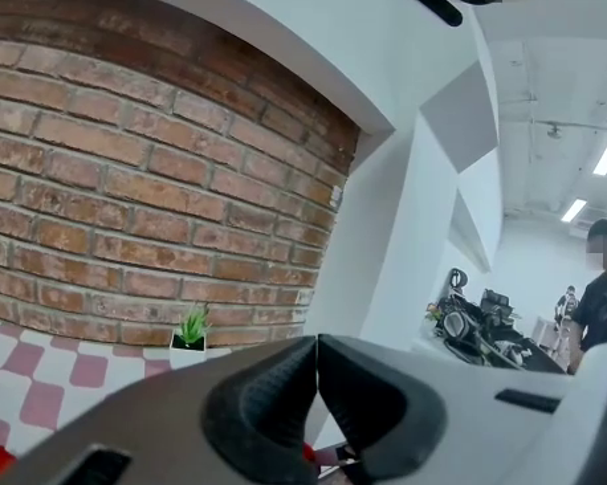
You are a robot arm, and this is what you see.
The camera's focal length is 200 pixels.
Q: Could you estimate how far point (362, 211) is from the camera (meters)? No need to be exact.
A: about 0.51 meters
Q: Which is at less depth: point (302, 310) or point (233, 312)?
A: point (233, 312)
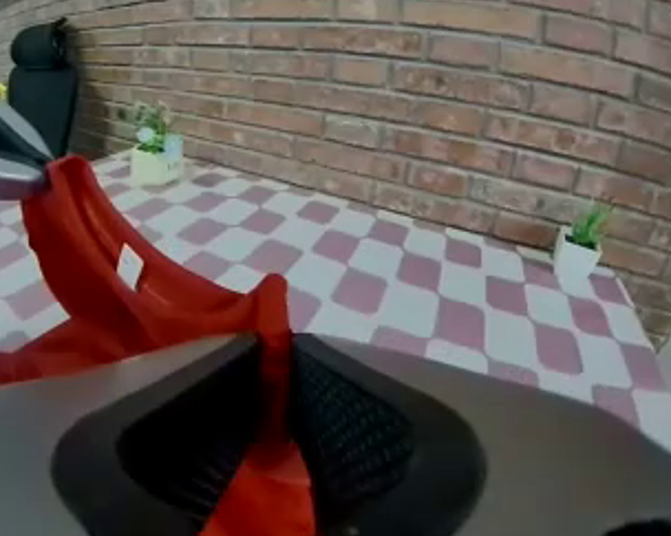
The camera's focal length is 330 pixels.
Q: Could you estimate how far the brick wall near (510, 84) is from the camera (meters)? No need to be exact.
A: about 0.48 meters
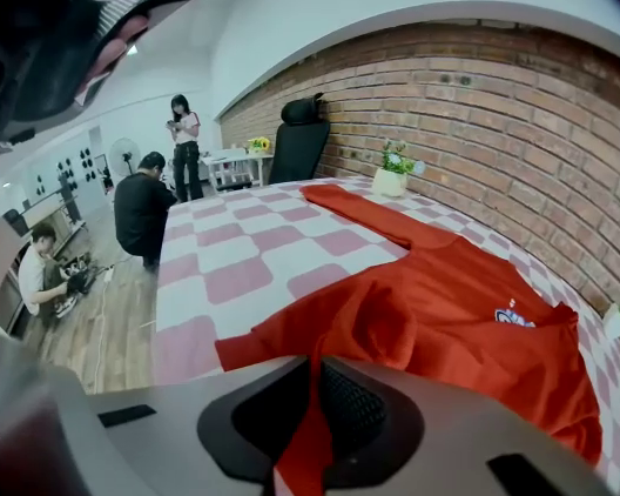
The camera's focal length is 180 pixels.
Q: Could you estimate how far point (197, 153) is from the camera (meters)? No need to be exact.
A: about 2.08 meters
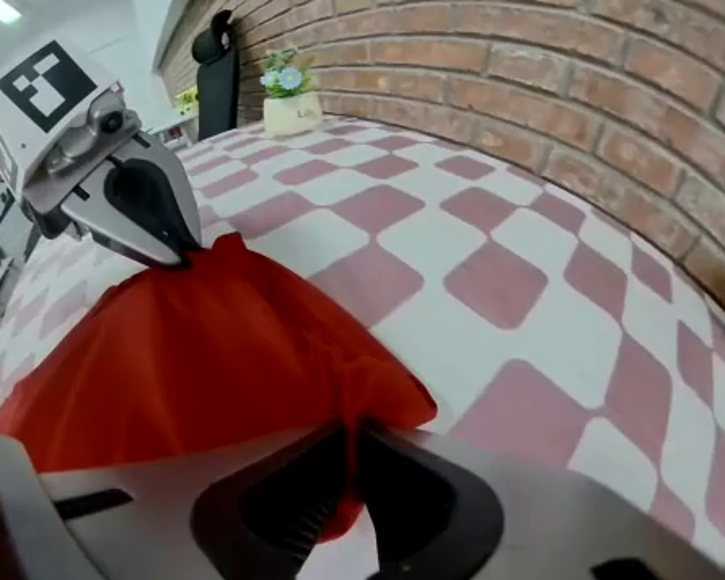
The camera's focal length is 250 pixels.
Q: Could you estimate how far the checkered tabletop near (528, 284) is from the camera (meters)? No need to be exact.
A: about 0.18 meters
